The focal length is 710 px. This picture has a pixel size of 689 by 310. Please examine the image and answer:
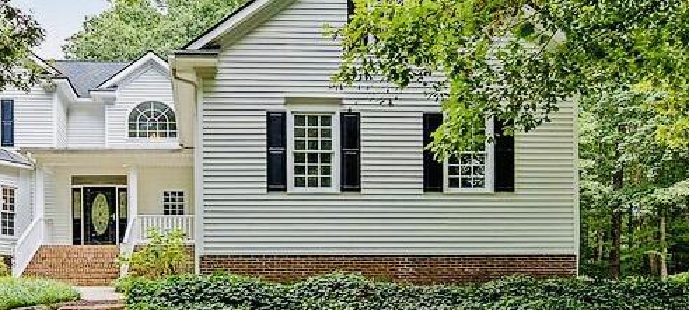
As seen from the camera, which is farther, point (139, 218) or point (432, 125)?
point (139, 218)

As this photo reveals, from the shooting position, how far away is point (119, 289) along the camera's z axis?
40.8ft

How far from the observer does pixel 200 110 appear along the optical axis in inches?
460

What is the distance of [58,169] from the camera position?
19220 millimetres

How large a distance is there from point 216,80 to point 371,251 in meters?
3.92

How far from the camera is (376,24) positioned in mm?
8027

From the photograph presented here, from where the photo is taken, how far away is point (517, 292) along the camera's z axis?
30.5ft

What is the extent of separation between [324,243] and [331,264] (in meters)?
0.37

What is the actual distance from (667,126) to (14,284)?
1171 centimetres

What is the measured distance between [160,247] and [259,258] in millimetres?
2440

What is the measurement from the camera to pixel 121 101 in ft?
66.4

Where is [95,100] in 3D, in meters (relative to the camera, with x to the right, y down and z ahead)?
(-7.34, -1.60, 20.17)

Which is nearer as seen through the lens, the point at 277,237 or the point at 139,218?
the point at 277,237

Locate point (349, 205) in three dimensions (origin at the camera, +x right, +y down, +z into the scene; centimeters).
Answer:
(7, 85, 1215)

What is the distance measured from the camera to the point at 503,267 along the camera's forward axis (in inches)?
496

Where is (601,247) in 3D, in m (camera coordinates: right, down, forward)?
(8.66, 3.12, 25.46)

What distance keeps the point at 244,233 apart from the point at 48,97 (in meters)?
9.83

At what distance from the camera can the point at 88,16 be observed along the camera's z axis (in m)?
39.5

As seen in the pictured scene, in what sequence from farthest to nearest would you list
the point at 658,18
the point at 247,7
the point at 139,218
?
the point at 139,218
the point at 247,7
the point at 658,18

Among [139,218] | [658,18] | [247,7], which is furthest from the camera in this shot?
[139,218]

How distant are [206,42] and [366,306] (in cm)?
536

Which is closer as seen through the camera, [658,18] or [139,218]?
[658,18]

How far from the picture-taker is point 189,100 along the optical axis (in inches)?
514
